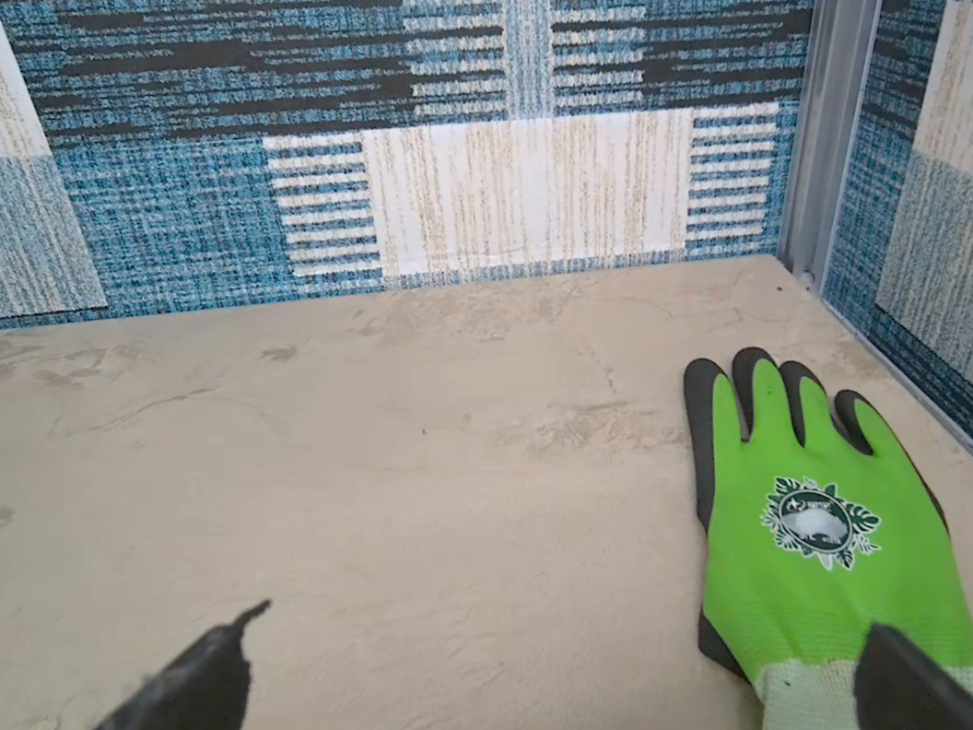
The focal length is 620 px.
Q: Estimate the left/right move needed to align the gripper with the green glove at 817,536. No need to be exact.
A: I need to move sideways to line up with the green glove at 817,536, and the move is 11 cm to the right.
Q: Along the direction of approach, how far does the green glove at 817,536 lie ahead of the tips? No need to be exact.
A: Projected onto the approach axis, the distance from the fingertips to the green glove at 817,536 comes to 12 cm.
